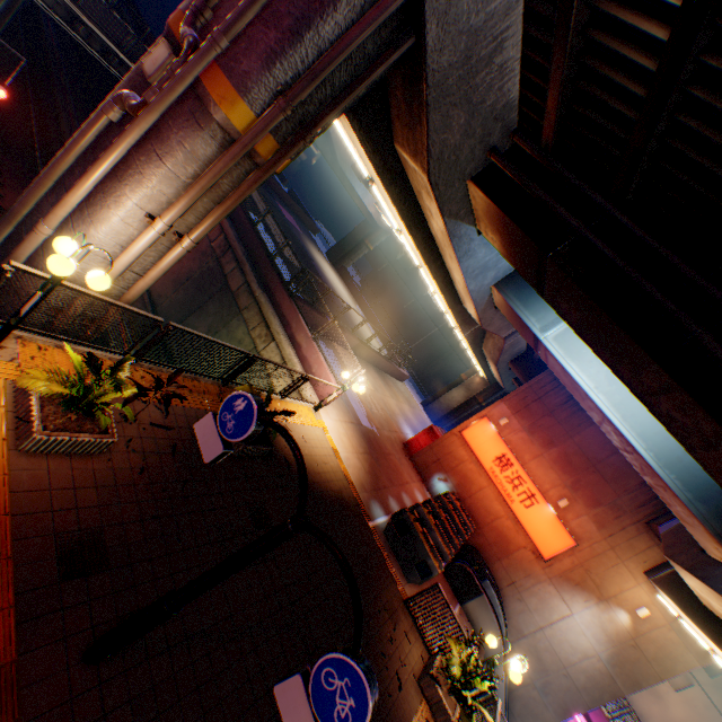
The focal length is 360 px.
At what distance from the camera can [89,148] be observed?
6.46m

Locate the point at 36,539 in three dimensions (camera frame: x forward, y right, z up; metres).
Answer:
(4.31, -3.87, -2.14)

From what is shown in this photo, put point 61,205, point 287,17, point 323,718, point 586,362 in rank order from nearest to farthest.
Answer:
point 323,718 < point 287,17 < point 61,205 < point 586,362

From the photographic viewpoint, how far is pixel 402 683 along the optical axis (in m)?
8.20

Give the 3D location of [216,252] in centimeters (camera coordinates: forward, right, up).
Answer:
(1836, -737, 554)

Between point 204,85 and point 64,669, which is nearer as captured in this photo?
point 64,669

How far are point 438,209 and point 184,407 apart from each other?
7079 mm

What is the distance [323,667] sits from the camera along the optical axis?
296 cm

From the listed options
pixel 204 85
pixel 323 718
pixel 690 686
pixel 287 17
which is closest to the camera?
pixel 323 718

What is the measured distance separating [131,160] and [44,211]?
236 cm

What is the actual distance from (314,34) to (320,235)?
176 feet

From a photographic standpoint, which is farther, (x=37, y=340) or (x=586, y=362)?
(x=586, y=362)

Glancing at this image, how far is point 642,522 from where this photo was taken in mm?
15320

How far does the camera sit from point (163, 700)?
14.4 feet

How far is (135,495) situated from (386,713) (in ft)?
21.6

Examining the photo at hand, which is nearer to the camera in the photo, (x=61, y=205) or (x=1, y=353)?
(x=1, y=353)

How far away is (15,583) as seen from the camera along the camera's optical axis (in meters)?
3.93

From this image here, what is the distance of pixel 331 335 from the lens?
2075 centimetres

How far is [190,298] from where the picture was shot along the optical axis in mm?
18406

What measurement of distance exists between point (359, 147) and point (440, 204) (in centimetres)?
218

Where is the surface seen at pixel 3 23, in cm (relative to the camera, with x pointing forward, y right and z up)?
(1791, -1771, 1676)

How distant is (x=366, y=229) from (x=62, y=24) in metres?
27.7

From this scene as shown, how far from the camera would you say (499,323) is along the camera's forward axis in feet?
52.6
